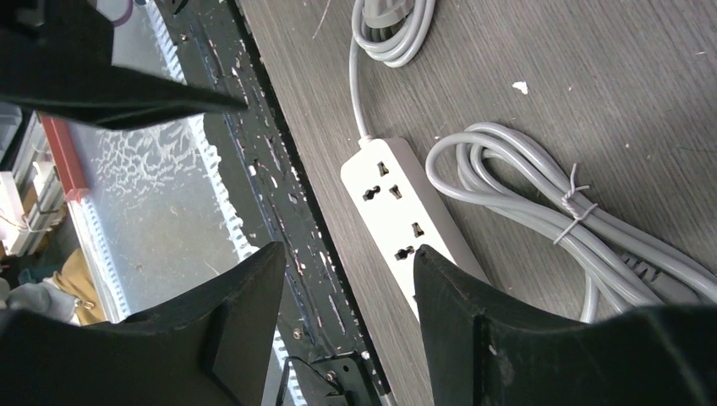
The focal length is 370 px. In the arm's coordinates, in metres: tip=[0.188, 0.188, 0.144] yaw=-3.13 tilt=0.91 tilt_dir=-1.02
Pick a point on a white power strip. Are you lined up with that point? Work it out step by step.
White power strip: at (409, 222)
Spot straight below the gripper: (454, 211)
Offset right in the image ≈ -0.022 m
Offset up in the image ≈ -0.005 m
Image right, in the arm's axes = (cos(yaw), sin(yaw)) = (cos(-3.13), sin(-3.13)) = (-1.000, -0.012)
Image up, in the arm's axes = (-sin(yaw), cos(yaw)) = (0.012, -1.000)
Move = offset right * image right + offset up * image up = -0.022 * (-1.000, -0.012) + (-0.005) * (0.012, -1.000) = (0.022, 0.005) m
Target = tip + move = (0.188, 0.188) + (0.022, 0.005) = (0.210, 0.193) m
Distance to move = sqrt(0.022^2 + 0.005^2) = 0.023 m
Lined up (within 0.02 m)? 0.023 >= 0.02, so no
